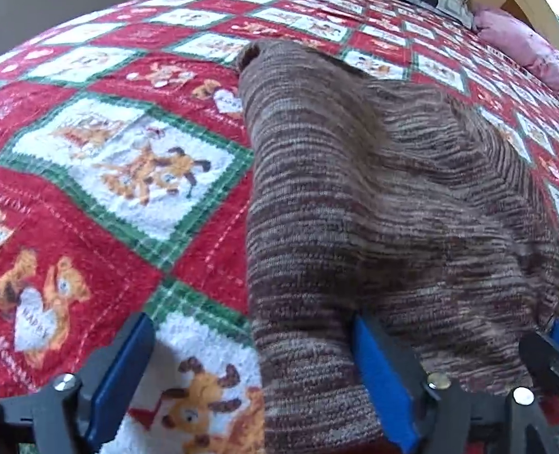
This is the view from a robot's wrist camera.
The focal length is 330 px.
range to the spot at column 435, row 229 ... 13.5 cm
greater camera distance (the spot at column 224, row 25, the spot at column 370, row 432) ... the spot at column 224, row 25
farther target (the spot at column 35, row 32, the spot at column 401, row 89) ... the spot at column 35, row 32
